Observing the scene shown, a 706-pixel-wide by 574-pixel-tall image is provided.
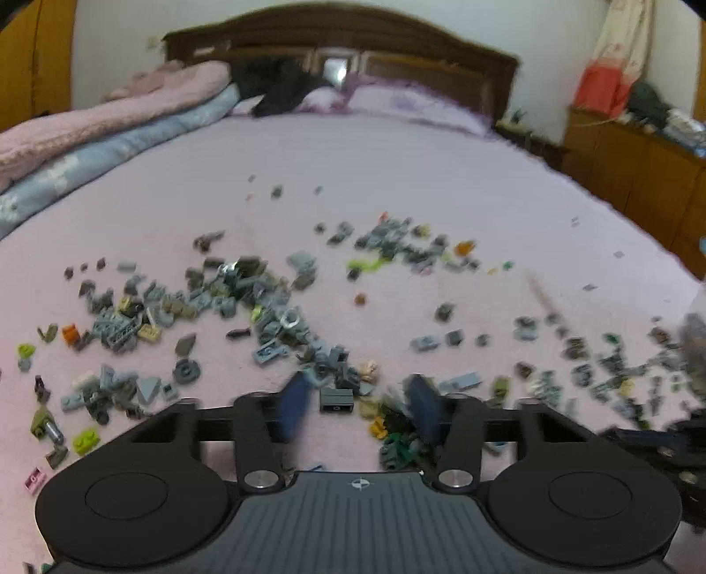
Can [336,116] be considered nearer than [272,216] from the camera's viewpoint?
No

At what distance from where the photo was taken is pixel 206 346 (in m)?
0.169

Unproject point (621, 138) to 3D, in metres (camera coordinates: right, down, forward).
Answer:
(1.408, -0.893, 1.196)

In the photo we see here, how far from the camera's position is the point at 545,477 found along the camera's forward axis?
0.179 ft

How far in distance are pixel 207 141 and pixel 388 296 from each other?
73.8cm

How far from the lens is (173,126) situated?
77.7cm

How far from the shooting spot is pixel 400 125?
1.097 metres

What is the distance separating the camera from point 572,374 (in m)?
0.182

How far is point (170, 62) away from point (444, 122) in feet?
5.182

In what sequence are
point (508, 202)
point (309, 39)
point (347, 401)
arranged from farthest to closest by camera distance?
point (309, 39) → point (508, 202) → point (347, 401)

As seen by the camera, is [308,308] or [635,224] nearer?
[308,308]

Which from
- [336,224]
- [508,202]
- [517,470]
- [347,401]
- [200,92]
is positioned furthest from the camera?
[200,92]

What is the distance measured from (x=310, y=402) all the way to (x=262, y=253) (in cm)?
14.5

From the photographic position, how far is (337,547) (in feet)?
0.141

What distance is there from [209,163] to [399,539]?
0.590m

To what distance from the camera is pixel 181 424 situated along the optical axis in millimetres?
75

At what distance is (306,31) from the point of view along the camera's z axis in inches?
52.15

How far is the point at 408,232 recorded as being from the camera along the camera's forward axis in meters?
0.315

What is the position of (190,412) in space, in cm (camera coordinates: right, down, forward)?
(-5.0, 3.2, 8.3)

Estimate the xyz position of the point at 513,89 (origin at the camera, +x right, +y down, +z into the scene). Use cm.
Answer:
(93.7, -131.5, 155.8)

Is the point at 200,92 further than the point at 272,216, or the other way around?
the point at 200,92

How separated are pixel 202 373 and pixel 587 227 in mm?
590

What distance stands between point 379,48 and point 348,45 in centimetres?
16.9
